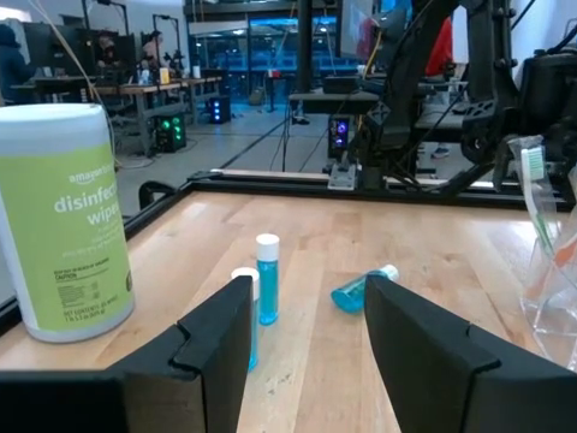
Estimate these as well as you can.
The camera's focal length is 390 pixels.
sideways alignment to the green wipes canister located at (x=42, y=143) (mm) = 195 left
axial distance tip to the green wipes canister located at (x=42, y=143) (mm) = 216
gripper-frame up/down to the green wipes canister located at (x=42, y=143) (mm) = 7 up
